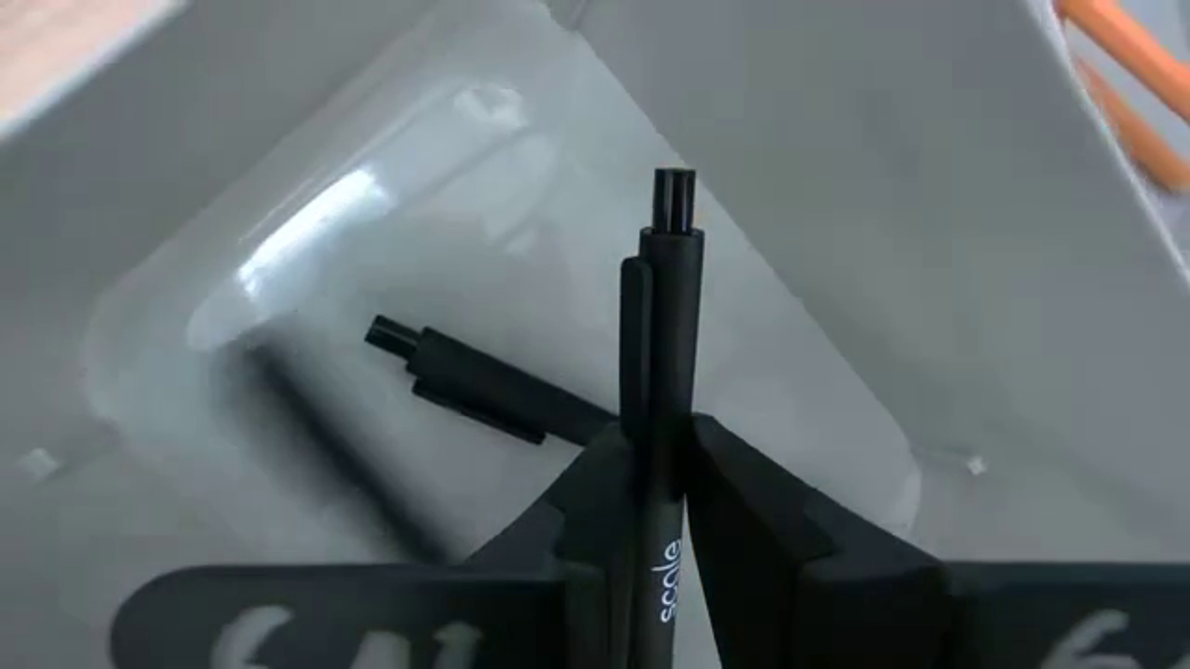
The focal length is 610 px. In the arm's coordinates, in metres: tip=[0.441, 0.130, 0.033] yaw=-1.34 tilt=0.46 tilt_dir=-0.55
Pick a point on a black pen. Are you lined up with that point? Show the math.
Black pen: pixel (664, 318)
Going straight down, the gripper lands at: (601, 420)
Offset right in the picture: about -0.006 m, ignoring height (the point only appears right of the landing spot because of the viewpoint)
Offset up in the picture: about 0.023 m
Picture right, in the arm's axes = (cos(yaw), sin(yaw)) = (cos(-1.34), sin(-1.34)) = (0.229, -0.973)
Picture up, in the arm's axes = (-sin(yaw), cos(yaw)) = (0.973, 0.229)
Move = offset right * picture right + offset up * picture up = -0.006 * (0.229, -0.973) + 0.023 * (0.973, 0.229) = (0.021, 0.011) m
Target = tip + move = (0.441, 0.130) + (0.021, 0.011) = (0.462, 0.141) m
Distance to move = sqrt(0.021^2 + 0.011^2) = 0.024 m
Lined up (within 0.02 m)? 0.024 >= 0.02, so no
